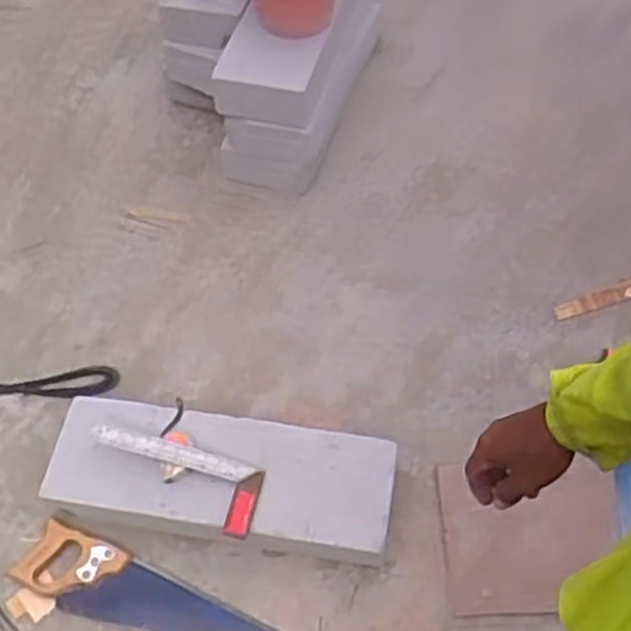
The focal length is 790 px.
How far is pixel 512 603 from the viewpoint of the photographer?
1300 mm

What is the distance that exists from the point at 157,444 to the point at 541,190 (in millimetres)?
1000

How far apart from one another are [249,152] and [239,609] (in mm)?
923

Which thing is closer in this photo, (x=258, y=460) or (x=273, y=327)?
(x=258, y=460)

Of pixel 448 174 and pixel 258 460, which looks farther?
pixel 448 174

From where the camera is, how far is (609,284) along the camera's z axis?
5.213 ft

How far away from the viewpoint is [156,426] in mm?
1386

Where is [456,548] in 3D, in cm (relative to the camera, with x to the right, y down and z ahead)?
(24.2, 39.8, 134.8)

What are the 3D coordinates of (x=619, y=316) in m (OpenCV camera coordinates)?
(0.603, 0.001, 1.560)

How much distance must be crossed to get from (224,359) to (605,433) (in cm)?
107.0

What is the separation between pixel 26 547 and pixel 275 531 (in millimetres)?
467

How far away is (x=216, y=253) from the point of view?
1737 mm

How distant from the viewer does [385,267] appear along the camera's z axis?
165.2 centimetres

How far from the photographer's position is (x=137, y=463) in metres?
1.34

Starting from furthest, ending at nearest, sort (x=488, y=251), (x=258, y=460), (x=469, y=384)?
(x=488, y=251) → (x=469, y=384) → (x=258, y=460)

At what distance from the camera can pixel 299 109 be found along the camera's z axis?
1562 millimetres

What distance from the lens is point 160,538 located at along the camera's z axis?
4.609 ft

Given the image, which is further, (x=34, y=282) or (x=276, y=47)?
(x=34, y=282)

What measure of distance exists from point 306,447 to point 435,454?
9.68 inches

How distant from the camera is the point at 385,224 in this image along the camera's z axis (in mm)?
1714

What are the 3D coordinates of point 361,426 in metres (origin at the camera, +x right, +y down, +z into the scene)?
(0.086, 0.210, 1.487)

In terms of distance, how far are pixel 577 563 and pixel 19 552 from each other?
3.164ft

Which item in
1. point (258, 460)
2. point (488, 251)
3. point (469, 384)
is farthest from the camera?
point (488, 251)
